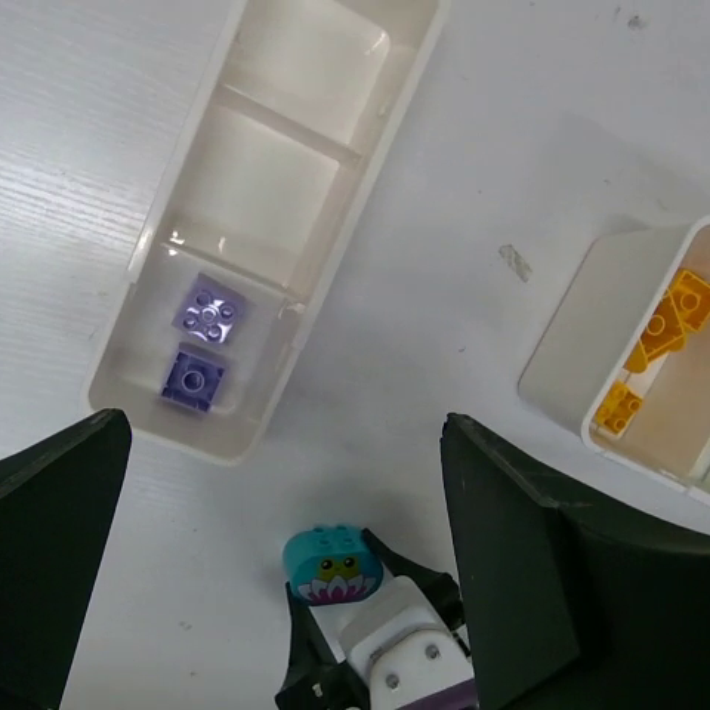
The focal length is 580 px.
Looking down the gripper's axis, how far ahead of the tips is the small purple brick seen at (212, 311)? Report lengths in inches.
6.1
To get my fingers lined up with the three-compartment tray seen at (309, 82), which way and how far do I move sideways? Report lengths in inches. Use signs: + is right.
+0.4
Tell me how far into the scene the three-compartment tray seen at (309, 82) sits, measured from the camera. Report lengths in inches.
13.1
How far does the teal rounded lego seen at (330, 565) sit from the gripper fingertips? Report lengths in inches.
10.0
does the gripper's pointing line pass within 2 inches of the small purple brick seen at (212, 311)
(Y/N)
N
